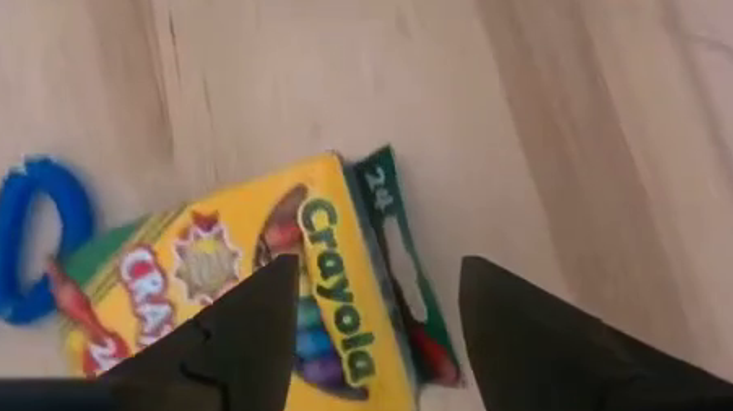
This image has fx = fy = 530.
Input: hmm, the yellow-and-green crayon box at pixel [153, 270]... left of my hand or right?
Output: left
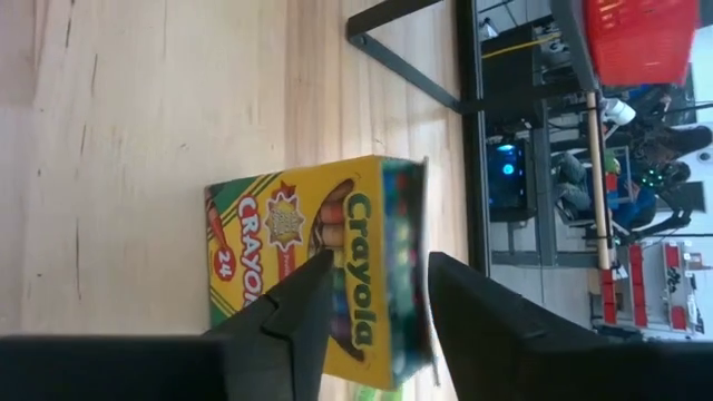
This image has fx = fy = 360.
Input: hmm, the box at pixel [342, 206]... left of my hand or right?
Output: left
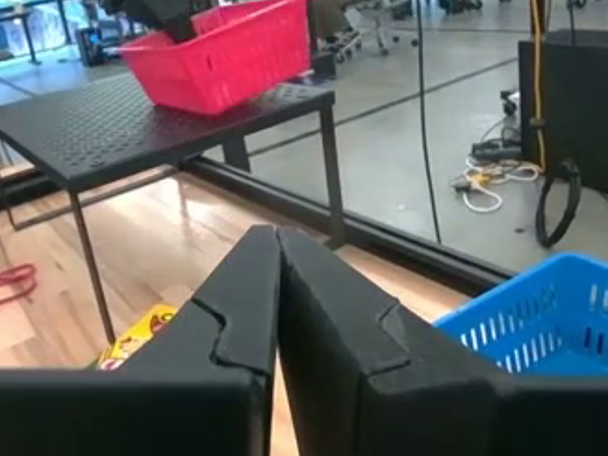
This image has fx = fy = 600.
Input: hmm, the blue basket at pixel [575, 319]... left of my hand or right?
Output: right
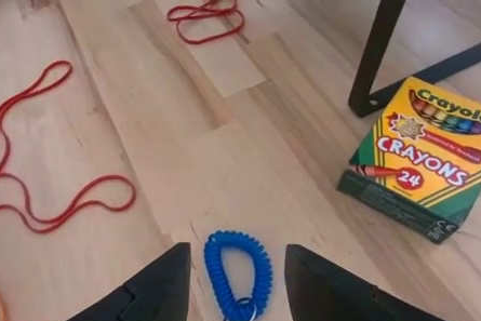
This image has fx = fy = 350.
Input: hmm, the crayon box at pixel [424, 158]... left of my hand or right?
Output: right
